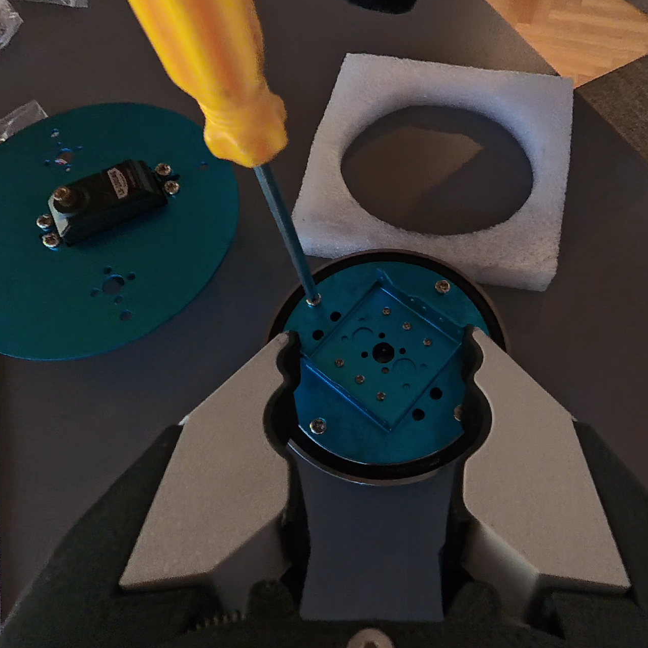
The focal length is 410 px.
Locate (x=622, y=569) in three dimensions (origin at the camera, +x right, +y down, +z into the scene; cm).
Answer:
(4.6, 3.8, 5.3)

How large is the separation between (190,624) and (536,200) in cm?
19.3

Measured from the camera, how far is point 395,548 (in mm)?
139

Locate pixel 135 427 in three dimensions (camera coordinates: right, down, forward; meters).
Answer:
(-0.075, 0.044, 0.177)

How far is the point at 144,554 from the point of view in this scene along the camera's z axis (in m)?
0.067

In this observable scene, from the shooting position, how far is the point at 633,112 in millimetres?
1674

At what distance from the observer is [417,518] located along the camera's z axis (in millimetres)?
142

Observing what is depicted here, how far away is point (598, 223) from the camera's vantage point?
7.09 inches

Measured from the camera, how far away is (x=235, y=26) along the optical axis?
0.231 feet

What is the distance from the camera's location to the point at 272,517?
70 mm

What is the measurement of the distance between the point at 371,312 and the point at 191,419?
81 millimetres

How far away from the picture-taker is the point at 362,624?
49 mm

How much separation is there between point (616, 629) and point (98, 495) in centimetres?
17.7

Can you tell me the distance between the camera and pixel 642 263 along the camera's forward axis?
16.8 cm

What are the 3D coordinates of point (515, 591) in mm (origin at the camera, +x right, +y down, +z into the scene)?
(31, 43, 57)
